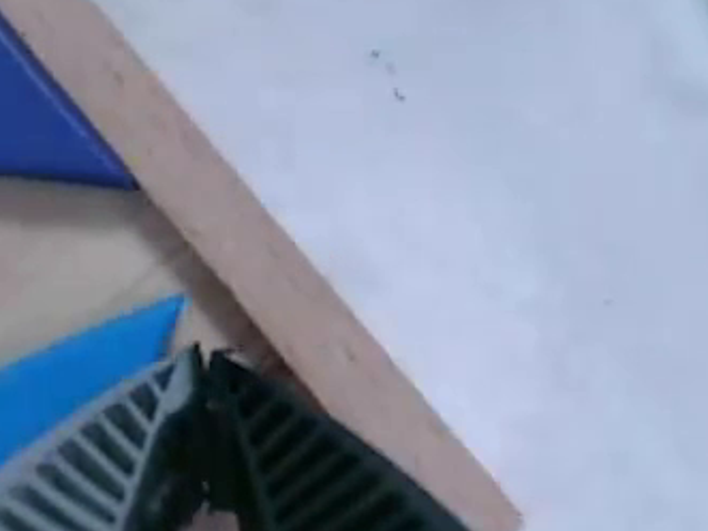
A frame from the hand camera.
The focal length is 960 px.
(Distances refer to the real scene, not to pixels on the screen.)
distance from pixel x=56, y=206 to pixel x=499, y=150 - 2.3 inches.
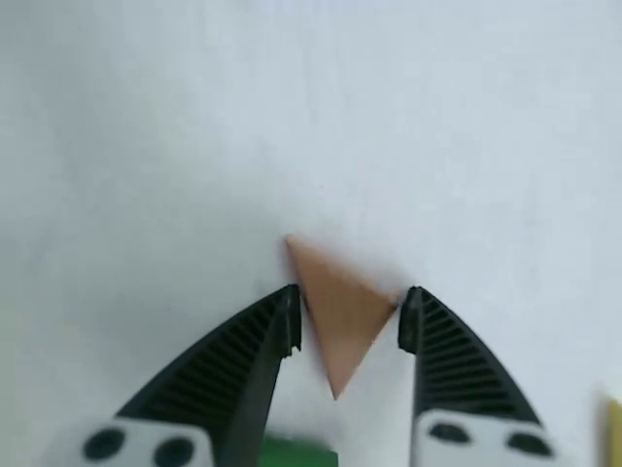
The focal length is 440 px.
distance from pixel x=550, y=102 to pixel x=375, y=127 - 1.8 inches.
